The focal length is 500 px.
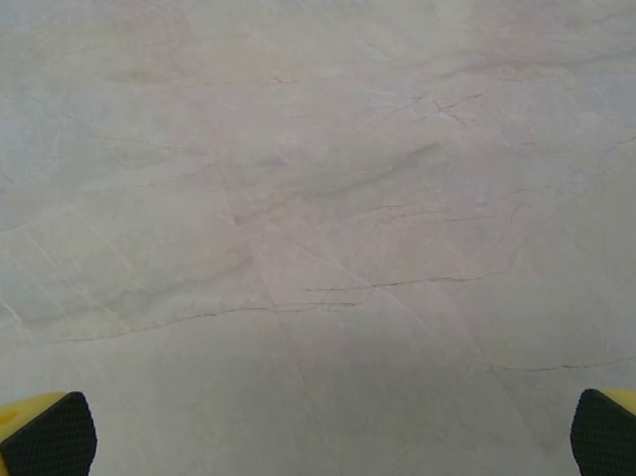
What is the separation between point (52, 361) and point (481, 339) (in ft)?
0.503

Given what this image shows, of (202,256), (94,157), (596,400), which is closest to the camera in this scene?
(596,400)

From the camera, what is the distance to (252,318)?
182 millimetres

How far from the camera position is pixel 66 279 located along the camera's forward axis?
20.4 cm

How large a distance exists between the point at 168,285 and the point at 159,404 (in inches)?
1.84

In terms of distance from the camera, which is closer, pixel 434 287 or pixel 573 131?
pixel 434 287

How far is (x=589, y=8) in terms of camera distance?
0.265 m

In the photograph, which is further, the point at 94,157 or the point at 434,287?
the point at 94,157

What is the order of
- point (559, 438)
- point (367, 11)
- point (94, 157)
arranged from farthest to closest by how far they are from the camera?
point (367, 11) > point (94, 157) > point (559, 438)

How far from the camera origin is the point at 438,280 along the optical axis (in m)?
0.180

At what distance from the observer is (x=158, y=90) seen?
0.273 meters

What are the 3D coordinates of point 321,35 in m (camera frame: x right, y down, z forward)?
(0.002, -0.116, 0.282)

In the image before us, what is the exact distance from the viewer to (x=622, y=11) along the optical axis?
26.0 cm

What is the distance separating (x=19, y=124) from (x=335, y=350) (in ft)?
0.729

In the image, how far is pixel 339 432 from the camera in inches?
6.07

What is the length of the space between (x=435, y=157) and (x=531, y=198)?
44 mm

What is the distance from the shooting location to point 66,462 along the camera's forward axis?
0.086m

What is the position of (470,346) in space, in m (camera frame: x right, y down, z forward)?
(0.051, 0.036, 0.164)

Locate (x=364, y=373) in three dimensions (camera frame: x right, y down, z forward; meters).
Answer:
(0.015, 0.045, 0.164)

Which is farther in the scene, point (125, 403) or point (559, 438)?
point (125, 403)

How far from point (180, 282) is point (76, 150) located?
0.108 metres

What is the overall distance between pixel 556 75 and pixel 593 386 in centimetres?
15.5

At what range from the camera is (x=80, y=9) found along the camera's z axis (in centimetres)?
34.2
